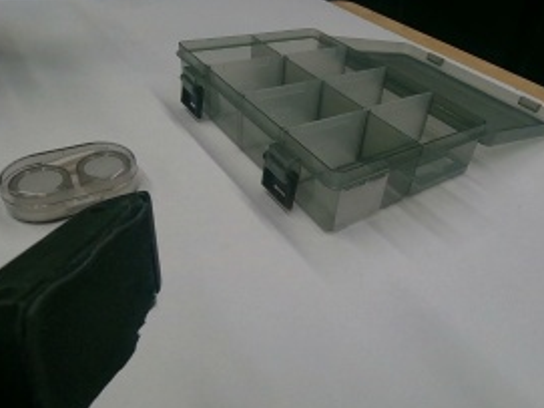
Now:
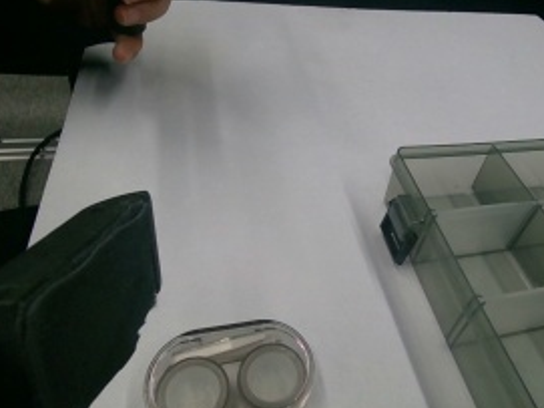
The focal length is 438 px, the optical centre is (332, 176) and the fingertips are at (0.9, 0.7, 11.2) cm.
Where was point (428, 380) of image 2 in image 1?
[228, 166]
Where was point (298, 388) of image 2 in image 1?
[124, 168]
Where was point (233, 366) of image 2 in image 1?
[71, 166]
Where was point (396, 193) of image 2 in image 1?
[183, 68]
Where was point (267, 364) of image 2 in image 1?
[99, 162]
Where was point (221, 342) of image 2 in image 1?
[59, 156]
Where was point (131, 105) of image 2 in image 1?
out of view
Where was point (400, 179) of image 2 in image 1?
[185, 60]
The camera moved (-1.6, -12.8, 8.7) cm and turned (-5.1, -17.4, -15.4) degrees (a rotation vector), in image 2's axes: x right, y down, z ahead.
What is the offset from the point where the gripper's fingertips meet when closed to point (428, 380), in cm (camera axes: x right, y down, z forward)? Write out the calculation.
In image 1: (228, 166)
Lens distortion: small
Corrected for the turn = (228, 166) rotated by (5.1, 17.4, 15.4) degrees = (373, 118)
Shift in y = 118 - 380 = -262 px
Pixels from centre = 118 - 176 = -58 px
Depth = (focal length * move down - pixels from centre * move ahead) / shift = (438 * (-12.8) - (-58) * 8.7) / (-262) = (-5606.4 - (-504.6)) / (-262) = -5101.8 / (-262) = 19.5 cm
Right of the camera = (x - centre x) * depth / focal length = (428 - 332) * 19.5 / 438 = 4.3 cm
Down from the camera = (y - centre y) * depth / focal length = (380 - 176) * 19.5 / 438 = 9.1 cm
From the fingertips = (right, down, depth) - fingertips = (4.3, 9.1, 19.5) - (0.9, 0.7, 11.2) = (3.4, 8.4, 8.3) cm
Between the fingers? no
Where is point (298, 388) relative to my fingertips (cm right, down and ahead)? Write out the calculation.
In image 1: (124, 168)
Lens distortion: small
Corrected for the turn = (124, 168) rotated by (5.1, 17.4, 15.4) degrees = (281, 97)
Shift in y = 97 - 388 = -291 px
Pixels from centre = 97 - 176 = -79 px
Depth = (focal length * move down - pixels from centre * move ahead) / shift = (438 * (-12.8) - (-79) * 8.7) / (-291) = (-5606.4 - (-687.3)) / (-291) = -4919.1 / (-291) = 16.9 cm
Right of the camera = (x - centre x) * depth / focal length = (298 - 332) * 16.9 / 438 = -1.3 cm
Down from the camera = (y - centre y) * depth / focal length = (388 - 176) * 16.9 / 438 = 8.2 cm
From the fingertips = (right, down, depth) - fingertips = (-1.3, 8.2, 16.9) - (0.9, 0.7, 11.2) = (-2.2, 7.5, 5.7) cm
Between the fingers? no
